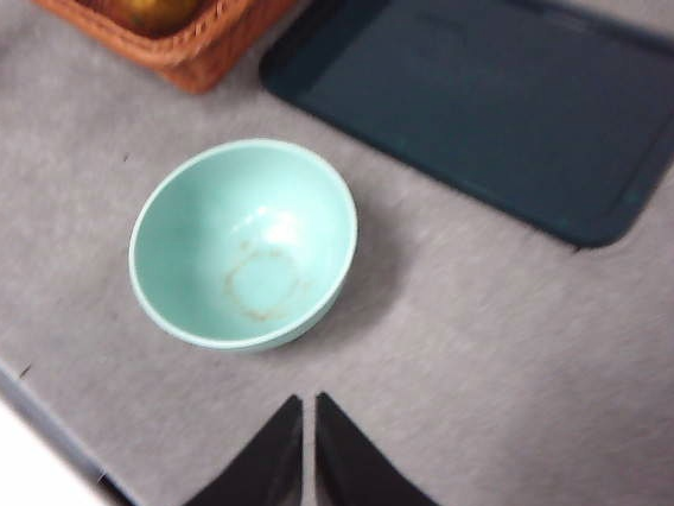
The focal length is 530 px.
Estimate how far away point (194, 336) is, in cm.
23.1
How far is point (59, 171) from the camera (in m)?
0.387
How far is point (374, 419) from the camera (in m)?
0.283
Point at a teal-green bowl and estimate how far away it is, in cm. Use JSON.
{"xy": [245, 236], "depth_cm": 32.7}
